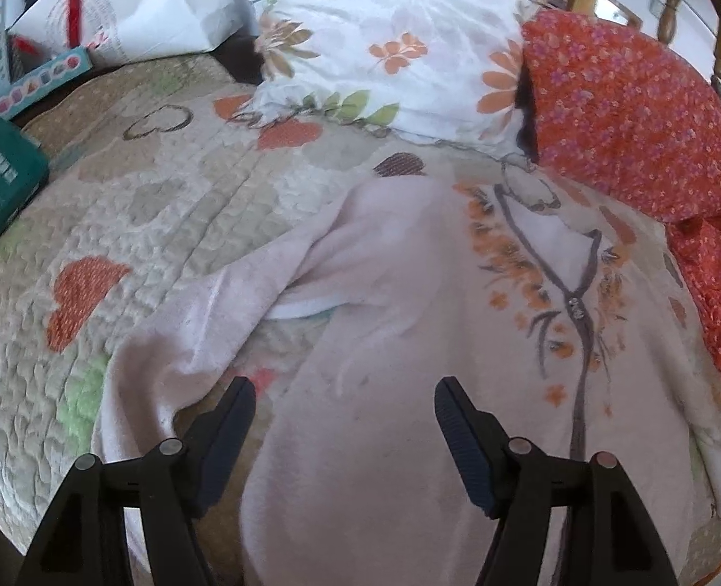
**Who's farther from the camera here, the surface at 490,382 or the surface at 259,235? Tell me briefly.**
The surface at 259,235 is the more distant one.

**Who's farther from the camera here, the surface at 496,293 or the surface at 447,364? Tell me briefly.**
The surface at 496,293 is the more distant one.

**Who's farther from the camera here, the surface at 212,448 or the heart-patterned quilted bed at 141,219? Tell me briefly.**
The heart-patterned quilted bed at 141,219 is the more distant one.

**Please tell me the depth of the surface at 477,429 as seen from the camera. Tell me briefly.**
That's 0.079 m.

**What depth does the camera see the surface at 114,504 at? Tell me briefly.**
Somewhere near 0.050 m.

